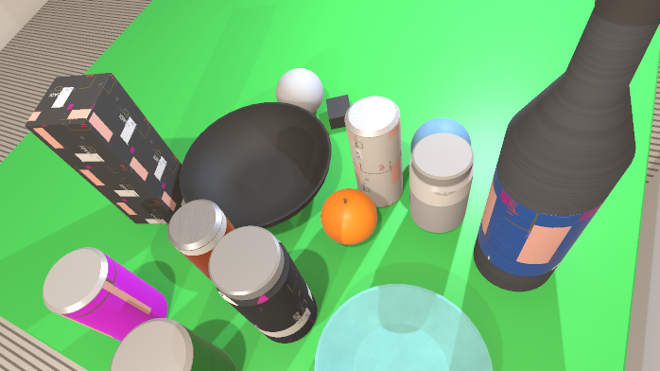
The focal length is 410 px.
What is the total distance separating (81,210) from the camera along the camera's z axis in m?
0.58

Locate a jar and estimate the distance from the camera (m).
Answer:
[440, 182], 0.386 m

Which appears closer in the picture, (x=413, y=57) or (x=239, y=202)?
(x=239, y=202)

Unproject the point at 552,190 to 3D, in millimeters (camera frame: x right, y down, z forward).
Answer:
(143, 4, 277)

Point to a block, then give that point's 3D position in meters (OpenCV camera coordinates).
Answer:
(338,111), at (0.010, -0.100, 0.571)

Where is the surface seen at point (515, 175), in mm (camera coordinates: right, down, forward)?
(126, -6, 292)

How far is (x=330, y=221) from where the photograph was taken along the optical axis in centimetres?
44.1

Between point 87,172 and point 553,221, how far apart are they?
0.45 metres

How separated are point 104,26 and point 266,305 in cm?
267.0

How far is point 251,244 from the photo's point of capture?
1.081 ft

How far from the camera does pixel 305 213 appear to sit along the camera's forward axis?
1.675 feet

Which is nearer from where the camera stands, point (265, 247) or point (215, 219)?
point (265, 247)

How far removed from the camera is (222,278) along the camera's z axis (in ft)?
1.04

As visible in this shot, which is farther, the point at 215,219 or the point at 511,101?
the point at 511,101

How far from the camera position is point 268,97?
641 mm

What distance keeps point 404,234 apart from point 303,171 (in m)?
0.15

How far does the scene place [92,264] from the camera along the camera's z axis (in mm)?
372

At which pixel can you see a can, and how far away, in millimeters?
(376,148), 404 millimeters

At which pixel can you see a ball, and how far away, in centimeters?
(301, 89), 55.2 centimeters

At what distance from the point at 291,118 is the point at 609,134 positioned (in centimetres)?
37.8

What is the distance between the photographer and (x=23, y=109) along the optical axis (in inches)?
82.85
